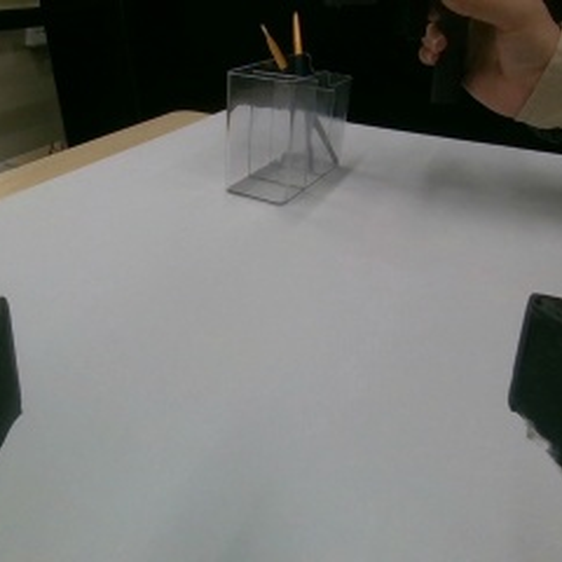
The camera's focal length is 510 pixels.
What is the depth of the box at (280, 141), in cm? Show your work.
Physical size ≈ 10.1 cm
Opposite edges: (273, 202), (289, 74)
Apparent size = sqrt((289 - 273)^2 + (202 - 74)^2) = 129 px
Distance = focal length * physical size / apparent size = 510 * 10.1 / 129 = 39.9 cm
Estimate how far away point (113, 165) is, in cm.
50.4
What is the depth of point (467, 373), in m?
0.257
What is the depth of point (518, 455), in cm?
21.5
